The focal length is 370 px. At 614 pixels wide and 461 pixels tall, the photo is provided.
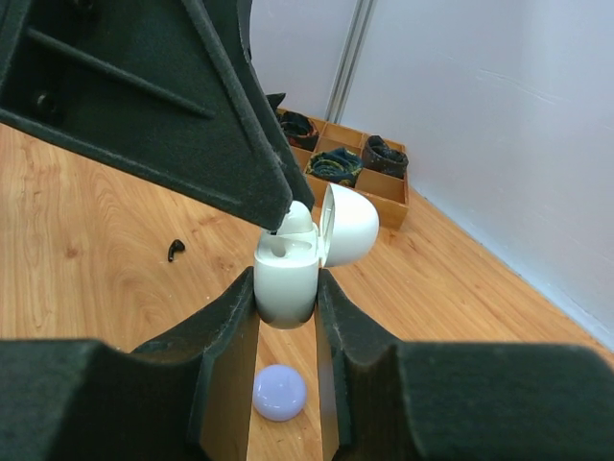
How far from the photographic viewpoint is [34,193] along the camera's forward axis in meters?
0.479

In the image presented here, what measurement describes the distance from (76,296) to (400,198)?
0.491m

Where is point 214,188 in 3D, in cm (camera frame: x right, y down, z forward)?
(-2.5, -1.1, 10.5)

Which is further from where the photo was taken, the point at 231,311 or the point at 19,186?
the point at 19,186

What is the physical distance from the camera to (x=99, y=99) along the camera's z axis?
0.104 metres

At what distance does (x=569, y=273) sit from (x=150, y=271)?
592 millimetres

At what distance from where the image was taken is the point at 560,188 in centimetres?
55.0

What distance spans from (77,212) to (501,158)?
643mm

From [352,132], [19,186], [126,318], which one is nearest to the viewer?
[126,318]

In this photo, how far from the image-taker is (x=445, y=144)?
70.6cm

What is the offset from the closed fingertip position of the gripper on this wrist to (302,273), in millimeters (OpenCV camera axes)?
(6, -6, -39)

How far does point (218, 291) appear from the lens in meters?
0.423

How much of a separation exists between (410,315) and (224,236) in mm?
261

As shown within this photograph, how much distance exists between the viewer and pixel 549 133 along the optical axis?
55.4 cm

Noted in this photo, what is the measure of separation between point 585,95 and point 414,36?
339mm

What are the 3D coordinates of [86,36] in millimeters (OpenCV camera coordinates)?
(-61, -53, 103)

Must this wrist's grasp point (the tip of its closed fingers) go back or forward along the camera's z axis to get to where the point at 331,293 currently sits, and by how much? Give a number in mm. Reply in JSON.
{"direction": "back", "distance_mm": 36}

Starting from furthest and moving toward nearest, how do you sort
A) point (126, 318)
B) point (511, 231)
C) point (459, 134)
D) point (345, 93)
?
point (345, 93) → point (459, 134) → point (511, 231) → point (126, 318)

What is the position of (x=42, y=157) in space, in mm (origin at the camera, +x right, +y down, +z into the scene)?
(-387, -105, 546)

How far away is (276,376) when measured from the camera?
33.3 centimetres

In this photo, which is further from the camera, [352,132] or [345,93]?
[345,93]

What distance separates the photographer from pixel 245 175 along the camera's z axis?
104 millimetres

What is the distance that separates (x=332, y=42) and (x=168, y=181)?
85.1 cm

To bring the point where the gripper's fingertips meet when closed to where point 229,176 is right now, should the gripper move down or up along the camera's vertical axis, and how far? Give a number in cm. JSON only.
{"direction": "up", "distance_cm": 3.4}

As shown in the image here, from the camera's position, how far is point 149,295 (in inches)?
15.58

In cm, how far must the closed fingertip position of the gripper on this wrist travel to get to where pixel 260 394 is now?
21.0

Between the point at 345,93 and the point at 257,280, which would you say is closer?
the point at 257,280
